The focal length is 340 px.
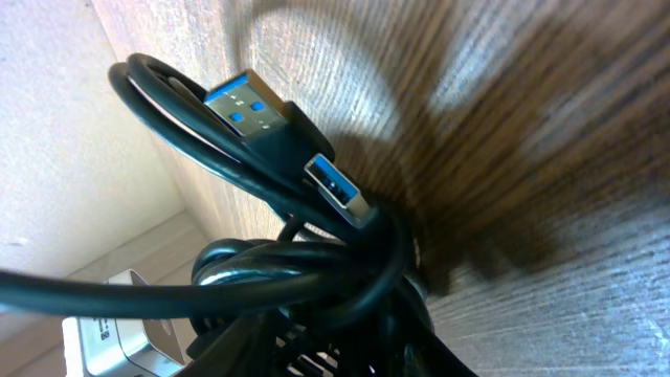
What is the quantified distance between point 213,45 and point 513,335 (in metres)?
0.182

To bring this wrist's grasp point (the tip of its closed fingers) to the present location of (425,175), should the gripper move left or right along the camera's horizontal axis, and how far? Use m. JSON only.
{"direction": "right", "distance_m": 0.028}

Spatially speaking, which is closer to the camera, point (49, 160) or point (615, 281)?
point (615, 281)

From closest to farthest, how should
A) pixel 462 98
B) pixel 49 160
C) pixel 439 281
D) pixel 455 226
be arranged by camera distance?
1. pixel 462 98
2. pixel 455 226
3. pixel 439 281
4. pixel 49 160

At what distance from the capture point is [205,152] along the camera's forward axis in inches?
3.47

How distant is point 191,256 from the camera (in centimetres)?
72.7

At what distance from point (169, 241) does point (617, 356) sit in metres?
0.781

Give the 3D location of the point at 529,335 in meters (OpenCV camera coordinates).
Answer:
(0.060, 0.045, 0.102)

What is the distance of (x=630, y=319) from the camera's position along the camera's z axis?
0.243 ft

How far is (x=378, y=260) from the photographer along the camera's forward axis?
0.096 meters

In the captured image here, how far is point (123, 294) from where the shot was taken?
6.1cm

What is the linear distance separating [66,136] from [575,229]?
541 mm

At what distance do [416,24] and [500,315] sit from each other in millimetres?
91

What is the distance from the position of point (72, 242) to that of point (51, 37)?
40.6cm

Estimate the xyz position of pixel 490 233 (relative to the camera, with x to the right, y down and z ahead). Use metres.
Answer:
(0.043, 0.012, 0.093)

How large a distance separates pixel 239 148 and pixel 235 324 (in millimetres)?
42

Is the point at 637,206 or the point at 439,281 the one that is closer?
the point at 637,206

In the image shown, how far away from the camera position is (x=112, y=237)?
2.205ft

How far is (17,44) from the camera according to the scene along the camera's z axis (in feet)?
1.068

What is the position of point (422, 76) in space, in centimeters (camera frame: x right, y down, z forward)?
(2.2, -2.7, 8.3)

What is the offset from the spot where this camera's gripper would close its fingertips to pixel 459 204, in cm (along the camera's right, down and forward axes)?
(3.7, -3.0, 0.2)

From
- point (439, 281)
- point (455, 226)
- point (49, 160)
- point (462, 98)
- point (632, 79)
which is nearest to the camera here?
point (632, 79)

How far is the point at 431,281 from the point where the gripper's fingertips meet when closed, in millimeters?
52

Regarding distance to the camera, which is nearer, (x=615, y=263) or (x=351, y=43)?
(x=615, y=263)

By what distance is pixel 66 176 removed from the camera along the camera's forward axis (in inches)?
18.98

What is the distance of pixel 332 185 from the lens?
0.082 meters

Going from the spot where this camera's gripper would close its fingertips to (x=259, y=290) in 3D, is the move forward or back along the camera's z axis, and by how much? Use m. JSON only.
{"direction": "back", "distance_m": 0.021}
